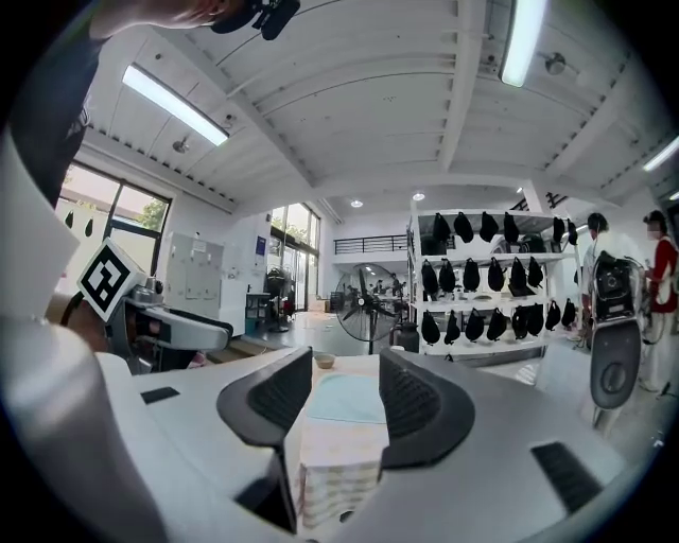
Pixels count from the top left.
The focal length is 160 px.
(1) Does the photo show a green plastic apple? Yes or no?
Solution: no
(2) Give the pixel coordinates of a blue wall sign.
Solution: [260, 246]
